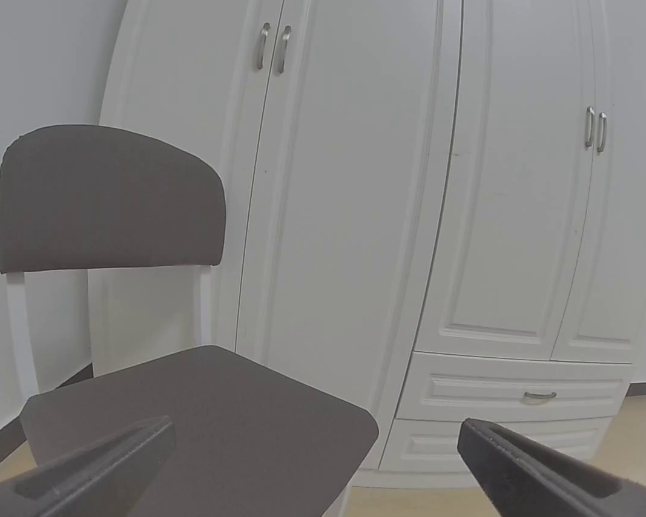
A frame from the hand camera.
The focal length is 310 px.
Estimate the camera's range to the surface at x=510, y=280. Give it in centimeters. 66.6
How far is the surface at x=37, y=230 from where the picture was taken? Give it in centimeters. 30.3
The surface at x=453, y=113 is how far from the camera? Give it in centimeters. 61.2
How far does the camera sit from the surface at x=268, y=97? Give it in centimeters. 60.5
